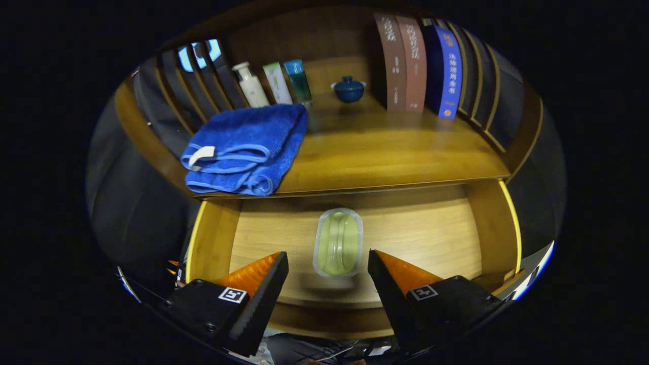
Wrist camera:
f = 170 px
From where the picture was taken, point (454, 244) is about 21.2 cm away.
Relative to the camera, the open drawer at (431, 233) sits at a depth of 23.6 cm.
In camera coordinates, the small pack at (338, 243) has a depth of 25.8 cm.
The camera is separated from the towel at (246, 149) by 18.0 cm.
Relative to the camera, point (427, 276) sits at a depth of 8.0 cm.
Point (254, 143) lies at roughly 17.7 cm from the camera.
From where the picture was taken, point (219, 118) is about 21.7 cm away.
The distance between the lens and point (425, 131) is 23.1 cm.
